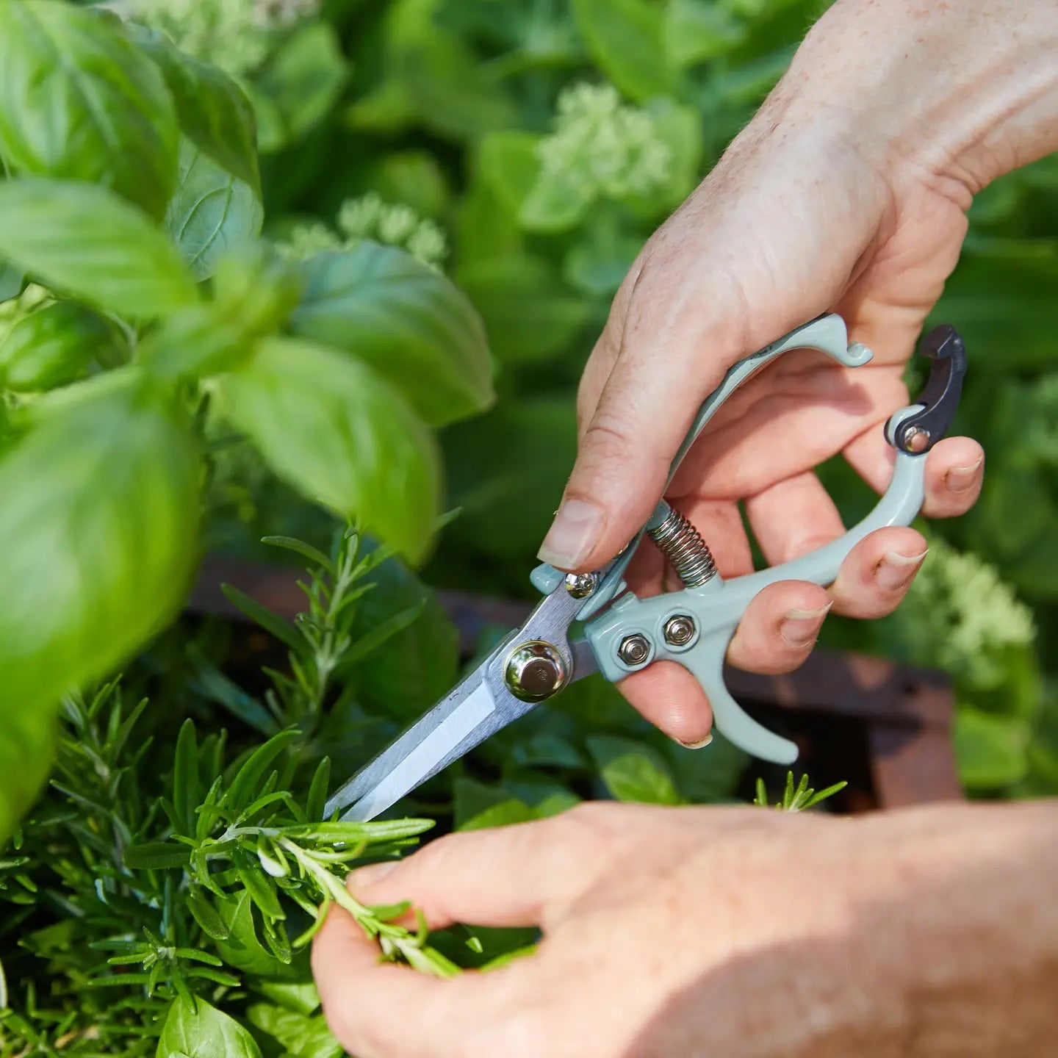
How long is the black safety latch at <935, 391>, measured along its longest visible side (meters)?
0.031 meters.
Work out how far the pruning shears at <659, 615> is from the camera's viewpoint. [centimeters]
37.2 centimeters.
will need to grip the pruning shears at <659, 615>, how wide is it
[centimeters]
6.0 centimeters.
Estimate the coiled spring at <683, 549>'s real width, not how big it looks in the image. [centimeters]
0.9 centimeters.
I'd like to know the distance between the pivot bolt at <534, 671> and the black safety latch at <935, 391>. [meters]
0.121 meters.
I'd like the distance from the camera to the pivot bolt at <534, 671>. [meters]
0.348 meters.
